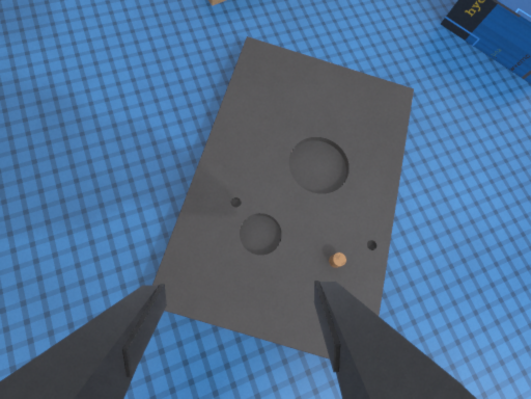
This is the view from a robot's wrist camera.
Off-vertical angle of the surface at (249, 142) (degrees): 90 degrees
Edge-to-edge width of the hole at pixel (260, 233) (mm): 28 mm
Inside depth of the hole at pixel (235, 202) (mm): 4 mm
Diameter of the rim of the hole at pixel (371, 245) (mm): 7 mm
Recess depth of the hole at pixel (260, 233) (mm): 6 mm
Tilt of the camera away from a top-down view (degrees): 19 degrees
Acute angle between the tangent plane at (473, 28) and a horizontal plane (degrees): 90 degrees
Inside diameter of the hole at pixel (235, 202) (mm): 7 mm
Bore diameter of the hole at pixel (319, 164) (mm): 44 mm
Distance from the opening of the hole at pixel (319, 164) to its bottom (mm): 6 mm
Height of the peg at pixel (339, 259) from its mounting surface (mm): 9 mm
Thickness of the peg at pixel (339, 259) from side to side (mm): 8 mm
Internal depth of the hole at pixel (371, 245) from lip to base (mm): 4 mm
